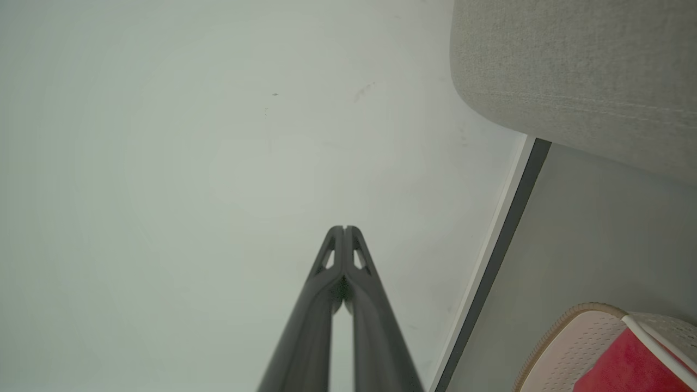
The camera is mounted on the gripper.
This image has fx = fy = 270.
Euclidean distance the surface at column 410, row 125 to the surface at column 243, row 43 ... 345 mm
depth to the surface at column 243, row 43 ... 456 mm
the surface at column 91, row 108 depth estimate ... 479 mm
